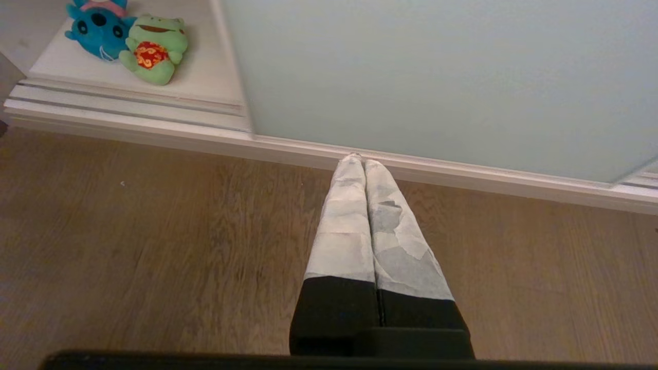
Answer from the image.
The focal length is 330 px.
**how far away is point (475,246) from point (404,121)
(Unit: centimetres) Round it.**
36 cm

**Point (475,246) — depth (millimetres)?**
778 mm

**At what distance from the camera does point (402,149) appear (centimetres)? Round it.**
73 cm

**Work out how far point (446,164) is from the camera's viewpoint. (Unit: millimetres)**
753 mm

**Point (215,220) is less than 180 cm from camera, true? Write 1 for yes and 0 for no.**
1

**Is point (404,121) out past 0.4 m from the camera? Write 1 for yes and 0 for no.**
1

